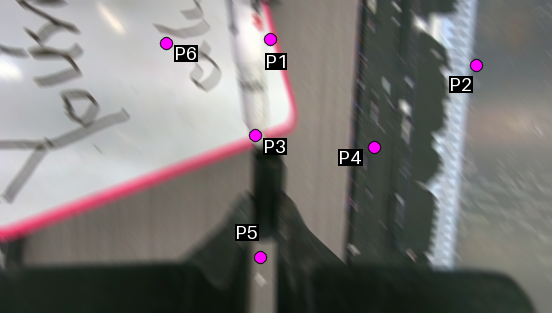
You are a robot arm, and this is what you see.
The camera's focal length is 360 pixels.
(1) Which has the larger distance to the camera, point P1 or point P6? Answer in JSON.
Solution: {"answer": "point P1"}
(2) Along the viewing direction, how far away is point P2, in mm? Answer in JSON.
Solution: {"answer_mm": 425}
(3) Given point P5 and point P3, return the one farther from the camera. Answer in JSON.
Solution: {"answer": "point P3"}
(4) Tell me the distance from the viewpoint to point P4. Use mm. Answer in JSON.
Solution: {"answer_mm": 428}
